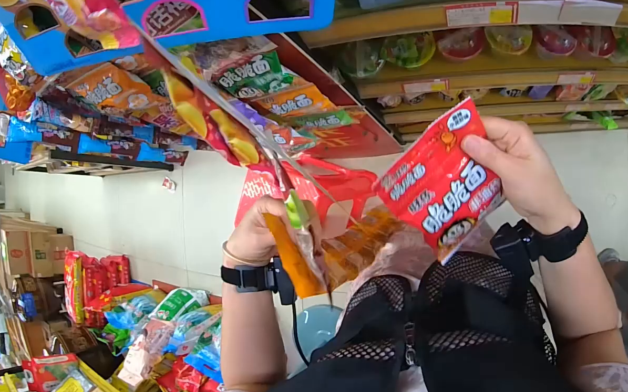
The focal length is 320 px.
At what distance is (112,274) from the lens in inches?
78.06

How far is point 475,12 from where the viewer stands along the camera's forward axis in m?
0.30

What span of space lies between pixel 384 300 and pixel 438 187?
20.7cm

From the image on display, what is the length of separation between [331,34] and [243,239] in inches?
11.04

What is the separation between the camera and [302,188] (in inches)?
39.98

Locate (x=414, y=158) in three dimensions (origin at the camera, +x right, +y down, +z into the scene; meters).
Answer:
(0.081, -0.029, 0.250)

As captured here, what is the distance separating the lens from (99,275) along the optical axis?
1.91 m

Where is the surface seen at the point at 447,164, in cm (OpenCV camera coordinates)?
(11.5, -2.6, 26.3)

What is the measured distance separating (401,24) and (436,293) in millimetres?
340

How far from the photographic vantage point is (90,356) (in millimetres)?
1527

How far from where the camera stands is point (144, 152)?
1.951 feet

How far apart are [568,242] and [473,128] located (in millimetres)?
150

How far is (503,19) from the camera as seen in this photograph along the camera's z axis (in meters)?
0.30

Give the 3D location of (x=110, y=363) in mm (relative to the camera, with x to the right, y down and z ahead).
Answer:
(-1312, 1101, 1556)

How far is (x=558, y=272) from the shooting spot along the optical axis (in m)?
0.25

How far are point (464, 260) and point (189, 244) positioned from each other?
5.871 feet

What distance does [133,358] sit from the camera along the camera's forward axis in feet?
4.45

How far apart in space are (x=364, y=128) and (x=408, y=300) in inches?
24.77
